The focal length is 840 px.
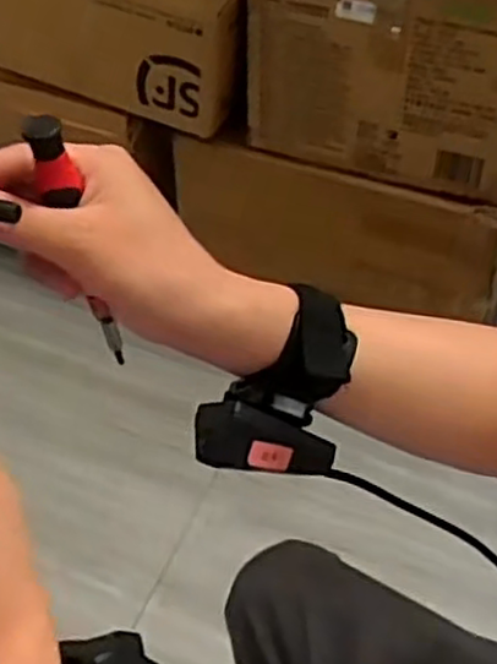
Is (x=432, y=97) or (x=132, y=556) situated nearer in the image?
(x=432, y=97)

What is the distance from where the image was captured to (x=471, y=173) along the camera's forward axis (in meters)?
1.155

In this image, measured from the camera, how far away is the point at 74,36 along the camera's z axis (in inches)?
44.60

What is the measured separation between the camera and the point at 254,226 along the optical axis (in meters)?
1.258

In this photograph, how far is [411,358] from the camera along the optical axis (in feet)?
1.450

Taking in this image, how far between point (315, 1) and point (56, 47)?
381 millimetres

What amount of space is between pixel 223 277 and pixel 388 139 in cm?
78.5

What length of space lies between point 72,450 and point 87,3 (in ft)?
2.375

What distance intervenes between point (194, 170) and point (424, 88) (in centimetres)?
36.3

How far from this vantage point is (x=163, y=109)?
3.833 feet

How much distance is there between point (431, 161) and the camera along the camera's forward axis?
1.114 m

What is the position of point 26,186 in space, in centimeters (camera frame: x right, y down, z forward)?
(-9.9, -6.5, 37.3)

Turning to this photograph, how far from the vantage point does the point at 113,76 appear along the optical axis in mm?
1148

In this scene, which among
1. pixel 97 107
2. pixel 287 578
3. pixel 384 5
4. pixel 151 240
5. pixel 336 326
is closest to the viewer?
pixel 151 240

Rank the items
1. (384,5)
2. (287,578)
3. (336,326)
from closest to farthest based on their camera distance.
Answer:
(336,326) → (287,578) → (384,5)

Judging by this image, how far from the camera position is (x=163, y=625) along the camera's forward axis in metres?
1.196

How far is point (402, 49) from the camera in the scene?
101.1cm

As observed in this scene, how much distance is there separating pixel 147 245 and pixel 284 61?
0.787 m

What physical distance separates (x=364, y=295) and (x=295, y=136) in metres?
0.283

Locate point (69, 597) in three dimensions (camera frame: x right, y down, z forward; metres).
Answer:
(-0.242, 0.355, 1.200)

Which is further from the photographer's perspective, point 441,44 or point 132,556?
point 132,556

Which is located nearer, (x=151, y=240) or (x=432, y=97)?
(x=151, y=240)

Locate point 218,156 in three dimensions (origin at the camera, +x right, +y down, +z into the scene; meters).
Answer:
(-0.044, -0.256, 1.210)
